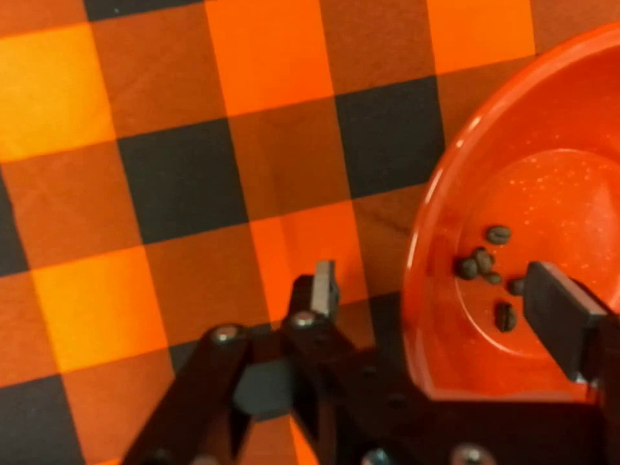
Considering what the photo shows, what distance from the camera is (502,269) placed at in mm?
194

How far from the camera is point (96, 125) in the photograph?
0.593 ft

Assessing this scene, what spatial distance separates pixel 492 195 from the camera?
189mm

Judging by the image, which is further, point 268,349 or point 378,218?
point 378,218

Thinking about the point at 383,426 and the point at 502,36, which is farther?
the point at 502,36

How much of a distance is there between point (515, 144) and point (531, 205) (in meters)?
0.030

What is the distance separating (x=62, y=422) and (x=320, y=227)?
13.1 centimetres

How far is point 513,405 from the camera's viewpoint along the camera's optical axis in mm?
89

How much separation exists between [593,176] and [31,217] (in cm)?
22.2

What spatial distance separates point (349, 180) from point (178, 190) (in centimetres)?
6.6

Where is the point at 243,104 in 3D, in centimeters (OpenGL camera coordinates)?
(-2.5, 4.8, -18.1)

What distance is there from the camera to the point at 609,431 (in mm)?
73

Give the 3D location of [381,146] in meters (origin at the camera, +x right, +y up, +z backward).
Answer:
(0.028, 0.034, -0.187)

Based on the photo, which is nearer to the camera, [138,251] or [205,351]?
[205,351]

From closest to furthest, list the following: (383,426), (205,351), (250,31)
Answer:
1. (383,426)
2. (205,351)
3. (250,31)

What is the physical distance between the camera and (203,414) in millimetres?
91

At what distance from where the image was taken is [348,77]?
0.182 meters

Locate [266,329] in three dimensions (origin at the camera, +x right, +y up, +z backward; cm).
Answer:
(-1.8, -4.0, -19.7)

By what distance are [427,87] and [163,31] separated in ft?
0.333

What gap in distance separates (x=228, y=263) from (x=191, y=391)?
0.312 feet

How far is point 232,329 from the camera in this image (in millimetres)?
122

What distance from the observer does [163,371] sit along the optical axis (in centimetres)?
19.7

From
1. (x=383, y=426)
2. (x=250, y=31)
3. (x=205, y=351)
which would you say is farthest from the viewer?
(x=250, y=31)
